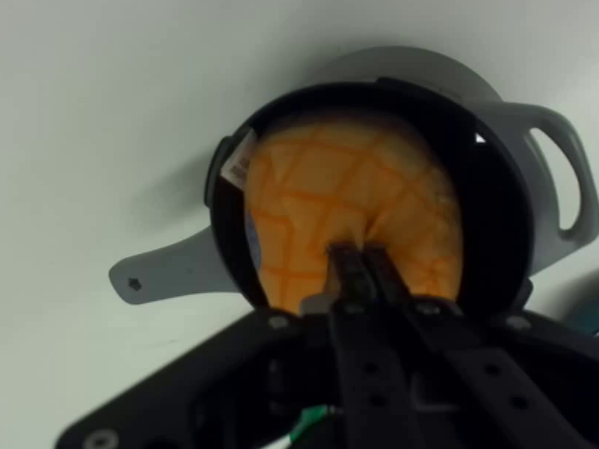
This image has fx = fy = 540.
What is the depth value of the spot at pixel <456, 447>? 9.0 centimetres
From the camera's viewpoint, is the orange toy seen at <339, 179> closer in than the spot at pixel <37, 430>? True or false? true
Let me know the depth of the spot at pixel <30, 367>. 37.1 centimetres
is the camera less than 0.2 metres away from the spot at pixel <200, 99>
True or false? false
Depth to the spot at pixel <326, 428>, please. 9.3 centimetres
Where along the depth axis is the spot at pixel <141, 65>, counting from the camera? 27.5 centimetres
